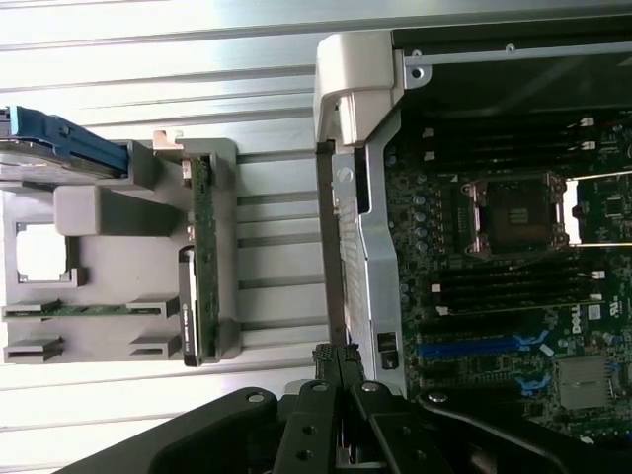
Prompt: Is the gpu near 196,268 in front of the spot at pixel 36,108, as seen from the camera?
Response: yes

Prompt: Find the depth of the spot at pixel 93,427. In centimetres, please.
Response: 37.3

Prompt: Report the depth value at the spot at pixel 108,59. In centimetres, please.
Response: 36.5

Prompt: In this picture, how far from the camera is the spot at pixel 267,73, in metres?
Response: 0.366

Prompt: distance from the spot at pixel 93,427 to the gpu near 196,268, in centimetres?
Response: 22.2

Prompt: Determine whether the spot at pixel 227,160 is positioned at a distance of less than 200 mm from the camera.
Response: no

